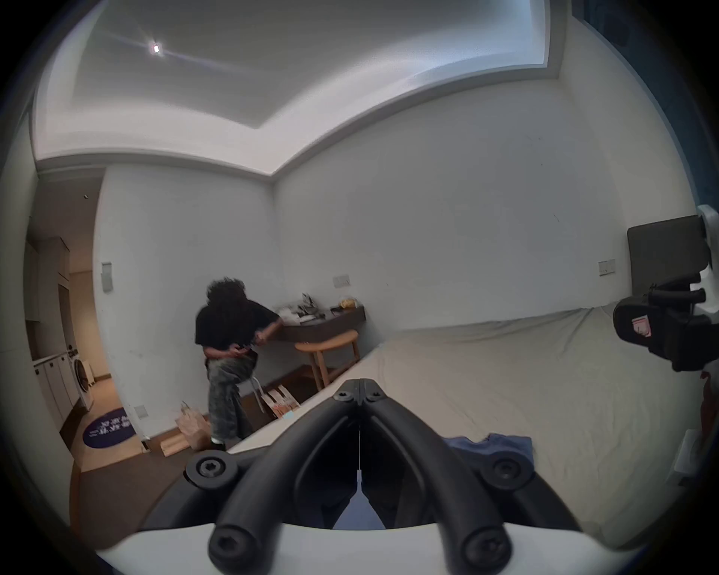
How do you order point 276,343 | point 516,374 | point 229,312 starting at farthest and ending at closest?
point 276,343
point 229,312
point 516,374

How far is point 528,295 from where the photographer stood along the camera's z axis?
1157mm

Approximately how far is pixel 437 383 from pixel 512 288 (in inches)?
36.70

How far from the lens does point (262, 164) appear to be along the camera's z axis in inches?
79.01

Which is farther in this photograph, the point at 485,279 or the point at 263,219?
the point at 263,219

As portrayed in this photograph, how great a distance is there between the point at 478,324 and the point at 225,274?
2139 mm

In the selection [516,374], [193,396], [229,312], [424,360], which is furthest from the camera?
[193,396]

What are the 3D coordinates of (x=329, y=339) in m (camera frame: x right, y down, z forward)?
(-0.206, 0.346, 1.399)

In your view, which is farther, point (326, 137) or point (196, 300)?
point (326, 137)

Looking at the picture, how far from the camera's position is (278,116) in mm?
1497

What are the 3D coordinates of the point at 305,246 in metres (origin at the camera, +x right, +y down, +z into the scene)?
(-0.551, -0.432, 2.098)

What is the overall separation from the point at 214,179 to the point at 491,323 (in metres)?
2.755

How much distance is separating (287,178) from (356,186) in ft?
3.221

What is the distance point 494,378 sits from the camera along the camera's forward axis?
677 mm

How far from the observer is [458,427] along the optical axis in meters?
0.494

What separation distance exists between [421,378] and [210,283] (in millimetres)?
1802

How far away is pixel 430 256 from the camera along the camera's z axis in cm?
149.4

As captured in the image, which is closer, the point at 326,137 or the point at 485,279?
the point at 485,279

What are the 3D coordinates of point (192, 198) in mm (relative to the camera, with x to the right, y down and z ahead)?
(-1541, -827, 1452)

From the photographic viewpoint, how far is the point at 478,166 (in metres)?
1.204

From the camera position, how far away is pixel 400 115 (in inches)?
55.52

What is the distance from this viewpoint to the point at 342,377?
1030 mm

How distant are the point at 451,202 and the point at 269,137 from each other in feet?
6.239
